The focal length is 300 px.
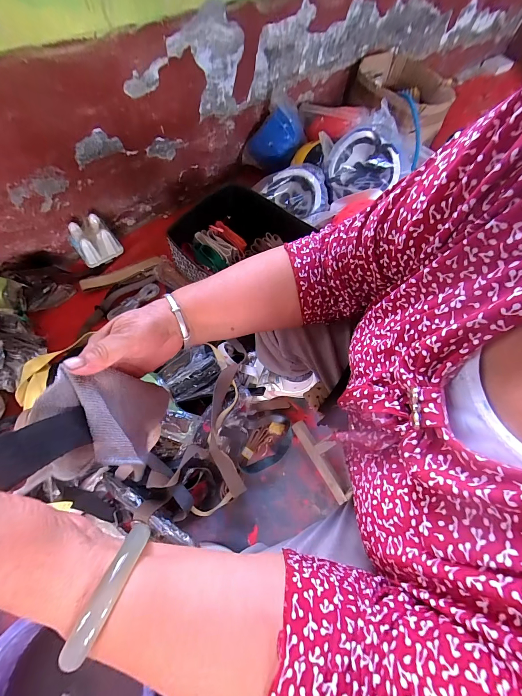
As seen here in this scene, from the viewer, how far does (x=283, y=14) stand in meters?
0.849

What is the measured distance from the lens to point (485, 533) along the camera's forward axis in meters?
0.178

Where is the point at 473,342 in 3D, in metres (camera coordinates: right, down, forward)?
(0.134, -0.004, 0.191)

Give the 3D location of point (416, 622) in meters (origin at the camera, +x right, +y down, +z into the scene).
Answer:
(0.098, 0.173, 0.197)

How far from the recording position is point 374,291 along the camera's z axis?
31.6 cm

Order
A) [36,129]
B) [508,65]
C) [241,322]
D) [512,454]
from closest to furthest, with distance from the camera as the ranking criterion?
[512,454], [241,322], [36,129], [508,65]

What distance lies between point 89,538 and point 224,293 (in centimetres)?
23.4

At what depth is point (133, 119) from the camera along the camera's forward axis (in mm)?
826

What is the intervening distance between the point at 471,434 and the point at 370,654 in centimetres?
15.1

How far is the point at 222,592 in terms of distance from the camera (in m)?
0.199

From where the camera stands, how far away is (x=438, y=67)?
5.042 feet

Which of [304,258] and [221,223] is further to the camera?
[221,223]

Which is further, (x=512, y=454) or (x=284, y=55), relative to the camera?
(x=284, y=55)

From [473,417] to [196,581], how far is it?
211mm

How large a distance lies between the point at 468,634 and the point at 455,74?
2.507 metres

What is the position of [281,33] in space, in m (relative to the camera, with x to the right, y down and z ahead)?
(0.061, -0.954, 0.879)

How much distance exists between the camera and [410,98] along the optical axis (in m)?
1.118

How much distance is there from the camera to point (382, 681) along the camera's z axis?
0.589ft

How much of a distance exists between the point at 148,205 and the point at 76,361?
99.2cm

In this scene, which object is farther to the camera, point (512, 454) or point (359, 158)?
point (359, 158)

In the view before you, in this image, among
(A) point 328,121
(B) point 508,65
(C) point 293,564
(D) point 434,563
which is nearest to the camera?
(D) point 434,563

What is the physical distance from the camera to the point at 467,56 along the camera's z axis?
1.653 meters

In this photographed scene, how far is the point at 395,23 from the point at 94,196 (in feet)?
4.304
